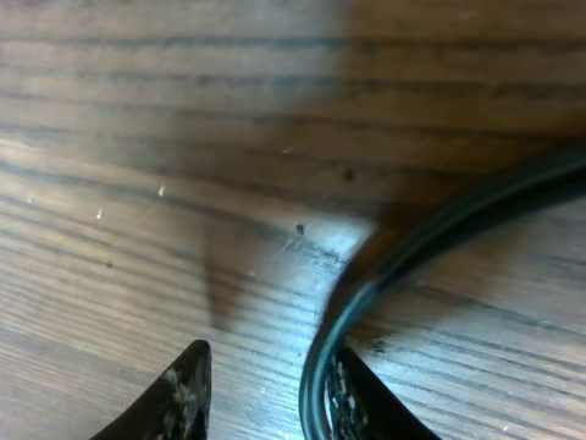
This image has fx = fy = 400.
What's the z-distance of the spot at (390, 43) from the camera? 5.7 centimetres
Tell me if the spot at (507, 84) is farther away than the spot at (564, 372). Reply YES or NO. NO
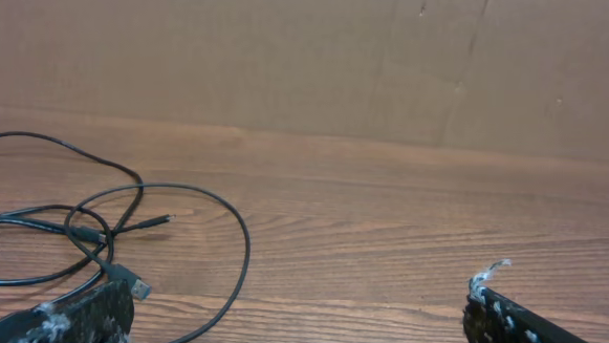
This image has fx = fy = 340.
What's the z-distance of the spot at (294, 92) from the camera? 58.6 centimetres
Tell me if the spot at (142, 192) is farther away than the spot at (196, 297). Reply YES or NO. YES
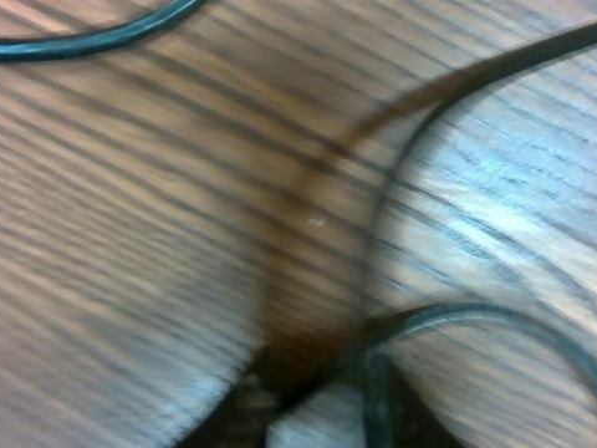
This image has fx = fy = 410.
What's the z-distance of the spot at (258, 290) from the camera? 9.8 centimetres
